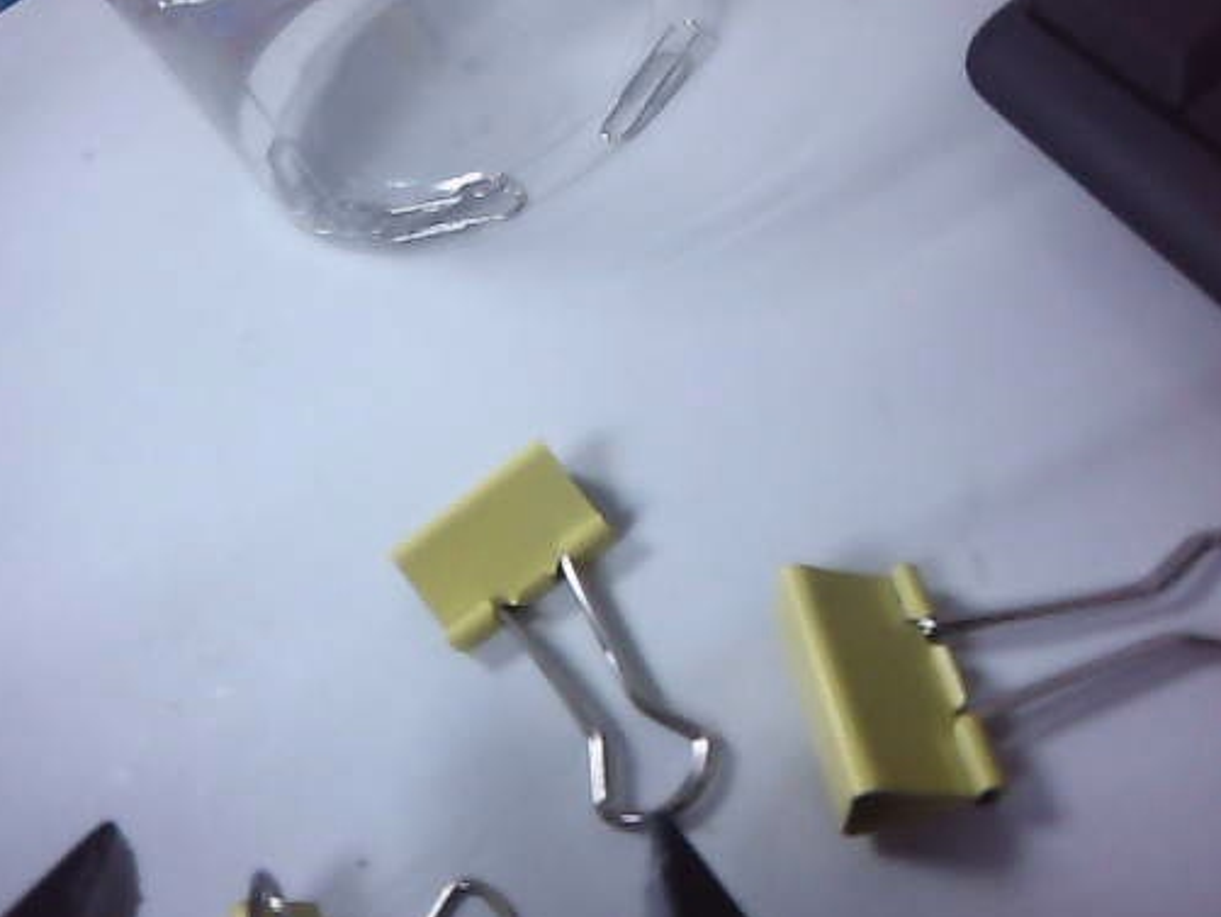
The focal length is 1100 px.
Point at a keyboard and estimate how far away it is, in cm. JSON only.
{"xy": [1129, 59], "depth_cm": 13.4}
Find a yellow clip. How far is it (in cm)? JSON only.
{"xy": [896, 735], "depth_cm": 10.8}
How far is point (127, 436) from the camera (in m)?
0.201
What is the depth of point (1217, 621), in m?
0.111
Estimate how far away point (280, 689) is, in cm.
15.4
